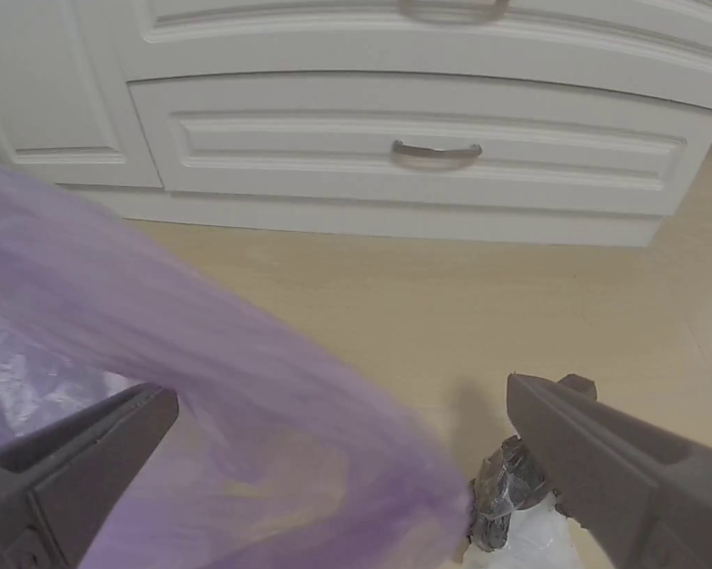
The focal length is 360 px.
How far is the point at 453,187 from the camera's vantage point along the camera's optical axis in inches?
17.81

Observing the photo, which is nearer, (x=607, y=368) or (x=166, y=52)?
(x=166, y=52)

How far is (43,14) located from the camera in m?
0.273

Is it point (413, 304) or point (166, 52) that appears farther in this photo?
point (413, 304)

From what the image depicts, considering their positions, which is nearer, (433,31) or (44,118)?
(433,31)

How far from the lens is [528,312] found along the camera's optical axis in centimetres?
46.1

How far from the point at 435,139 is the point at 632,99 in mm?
246

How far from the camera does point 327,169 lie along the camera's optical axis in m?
0.447

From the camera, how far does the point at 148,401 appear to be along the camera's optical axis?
0.080m

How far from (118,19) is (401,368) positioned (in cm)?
53.2

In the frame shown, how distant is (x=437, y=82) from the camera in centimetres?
34.0

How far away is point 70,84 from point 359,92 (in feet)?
1.350

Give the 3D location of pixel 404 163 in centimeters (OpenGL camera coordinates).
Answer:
(6.2, 15.0, -43.2)

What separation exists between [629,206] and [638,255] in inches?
4.63

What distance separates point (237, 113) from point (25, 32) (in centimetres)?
34.8

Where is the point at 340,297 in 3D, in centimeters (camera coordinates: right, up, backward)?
(-2.0, -1.8, -48.2)

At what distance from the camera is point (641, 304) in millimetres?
458

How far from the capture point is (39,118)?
403 millimetres

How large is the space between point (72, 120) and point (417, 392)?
1.994 ft

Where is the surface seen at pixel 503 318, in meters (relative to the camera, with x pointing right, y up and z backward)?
(0.192, -0.048, -0.458)

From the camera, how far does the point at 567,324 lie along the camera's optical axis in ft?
1.462
